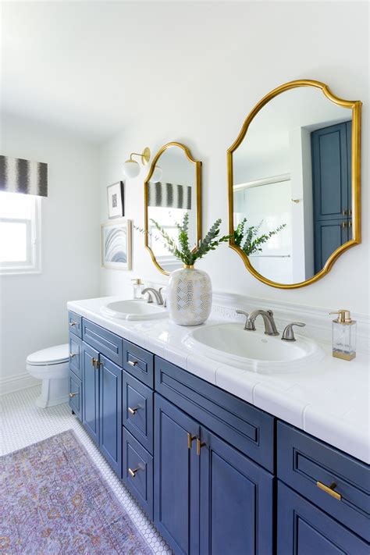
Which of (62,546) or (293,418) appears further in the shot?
(62,546)

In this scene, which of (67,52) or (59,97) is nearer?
(67,52)

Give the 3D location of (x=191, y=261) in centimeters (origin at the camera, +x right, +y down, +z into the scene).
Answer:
(4, -9, 161)

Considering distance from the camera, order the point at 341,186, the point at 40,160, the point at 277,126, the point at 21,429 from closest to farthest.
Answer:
1. the point at 341,186
2. the point at 277,126
3. the point at 21,429
4. the point at 40,160

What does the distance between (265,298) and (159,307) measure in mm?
771

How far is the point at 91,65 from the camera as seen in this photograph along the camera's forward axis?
5.93 feet

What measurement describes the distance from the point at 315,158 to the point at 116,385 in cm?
149

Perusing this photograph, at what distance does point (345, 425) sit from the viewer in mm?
645

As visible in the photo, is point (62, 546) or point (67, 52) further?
point (67, 52)

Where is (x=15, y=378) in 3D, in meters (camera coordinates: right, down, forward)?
(-1.59, 0.95, 2.72)

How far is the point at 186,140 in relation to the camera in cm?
197

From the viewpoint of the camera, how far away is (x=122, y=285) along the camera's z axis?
281 centimetres

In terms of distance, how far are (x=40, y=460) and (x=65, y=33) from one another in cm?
251

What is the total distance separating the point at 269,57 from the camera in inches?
56.4

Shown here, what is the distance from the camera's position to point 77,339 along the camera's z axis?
6.91ft

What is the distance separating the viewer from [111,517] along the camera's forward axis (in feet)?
4.74

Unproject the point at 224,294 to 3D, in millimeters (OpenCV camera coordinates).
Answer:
(233, 101, 1712)

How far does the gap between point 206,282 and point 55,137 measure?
2.36 meters

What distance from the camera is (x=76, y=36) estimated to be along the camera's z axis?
1.56 m

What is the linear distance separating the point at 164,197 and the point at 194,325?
111 cm

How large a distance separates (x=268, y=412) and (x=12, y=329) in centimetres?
265

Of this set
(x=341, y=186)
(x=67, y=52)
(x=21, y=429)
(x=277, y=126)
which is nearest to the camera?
(x=341, y=186)

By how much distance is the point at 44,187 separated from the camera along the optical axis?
278 centimetres
